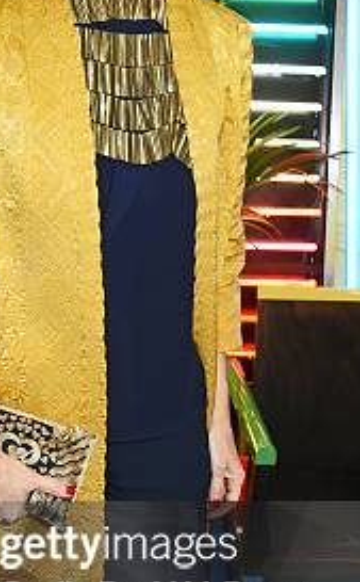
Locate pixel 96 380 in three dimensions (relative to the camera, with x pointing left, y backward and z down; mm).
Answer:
(113, -1533, 122)

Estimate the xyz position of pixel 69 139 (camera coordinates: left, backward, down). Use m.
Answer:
(0.14, -1.45, -0.19)

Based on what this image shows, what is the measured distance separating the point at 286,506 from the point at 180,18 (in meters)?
1.21

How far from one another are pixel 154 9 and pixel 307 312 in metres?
1.20

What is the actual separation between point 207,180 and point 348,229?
5.73 feet

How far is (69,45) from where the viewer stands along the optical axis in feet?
4.85

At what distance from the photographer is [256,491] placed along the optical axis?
2338mm

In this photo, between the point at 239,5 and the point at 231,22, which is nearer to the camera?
the point at 231,22

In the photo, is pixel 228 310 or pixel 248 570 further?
pixel 248 570

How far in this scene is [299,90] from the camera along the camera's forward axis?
2932 millimetres

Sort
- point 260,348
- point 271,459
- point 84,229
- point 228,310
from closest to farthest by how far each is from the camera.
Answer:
point 84,229 → point 228,310 → point 271,459 → point 260,348

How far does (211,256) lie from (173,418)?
0.78 ft

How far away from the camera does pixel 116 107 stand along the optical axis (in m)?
1.50

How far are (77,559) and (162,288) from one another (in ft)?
1.39

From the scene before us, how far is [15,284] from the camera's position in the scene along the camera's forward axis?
4.93 feet

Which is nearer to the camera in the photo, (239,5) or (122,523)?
(122,523)

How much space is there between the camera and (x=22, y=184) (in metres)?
1.46

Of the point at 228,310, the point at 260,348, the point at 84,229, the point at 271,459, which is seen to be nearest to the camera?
the point at 84,229

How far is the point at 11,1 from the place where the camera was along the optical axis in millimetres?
1482

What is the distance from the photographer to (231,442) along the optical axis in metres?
1.79

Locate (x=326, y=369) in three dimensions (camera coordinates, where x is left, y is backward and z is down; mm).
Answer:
(-339, -2647, 183)

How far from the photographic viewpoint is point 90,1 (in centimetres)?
151

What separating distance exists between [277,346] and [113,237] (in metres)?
1.19
